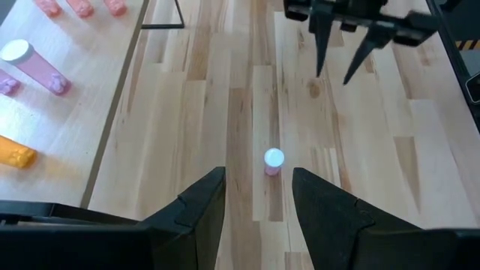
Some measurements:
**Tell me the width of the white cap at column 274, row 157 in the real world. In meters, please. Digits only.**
0.03

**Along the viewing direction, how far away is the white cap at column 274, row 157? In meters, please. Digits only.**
0.33

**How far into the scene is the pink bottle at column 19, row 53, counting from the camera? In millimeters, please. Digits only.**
321

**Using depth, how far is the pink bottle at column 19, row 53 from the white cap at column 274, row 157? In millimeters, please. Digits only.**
368

